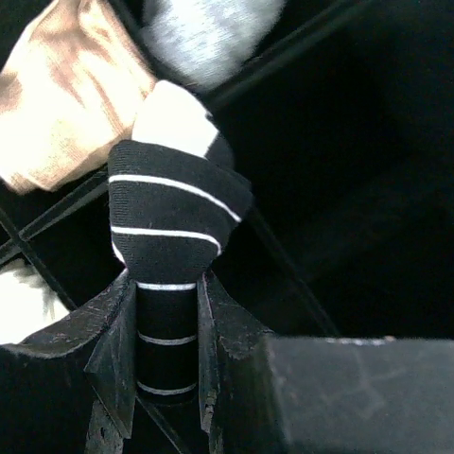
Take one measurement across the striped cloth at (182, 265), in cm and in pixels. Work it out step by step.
Actual span: about 10.6 cm
Endpoints: (176, 86), (188, 397)
Span in the image = sqrt((188 - 176)^2 + (397 - 86)^2) = 311 px
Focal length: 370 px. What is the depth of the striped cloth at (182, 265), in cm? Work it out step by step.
Distance from the camera = focal length * actual span / span in the image = 370 * 10.6 / 311 = 12.6 cm
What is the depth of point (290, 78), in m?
0.172
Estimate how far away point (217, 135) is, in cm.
12.2
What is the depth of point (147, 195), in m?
0.117
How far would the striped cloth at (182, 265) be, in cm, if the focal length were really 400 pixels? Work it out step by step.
Distance from the camera = focal length * actual span / span in the image = 400 * 10.6 / 311 = 13.6 cm
